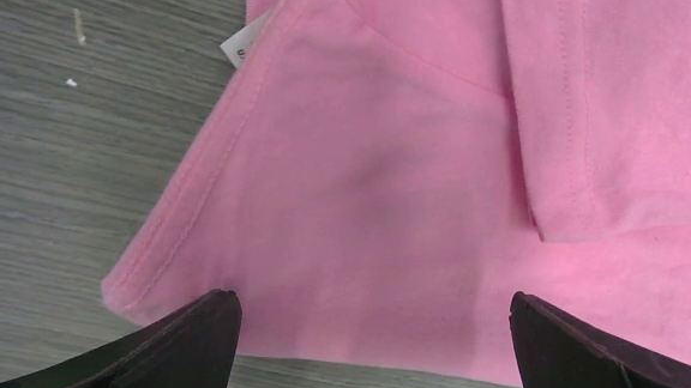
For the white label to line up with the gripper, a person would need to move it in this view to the right.
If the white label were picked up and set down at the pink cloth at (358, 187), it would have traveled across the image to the right.
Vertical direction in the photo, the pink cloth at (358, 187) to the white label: up.
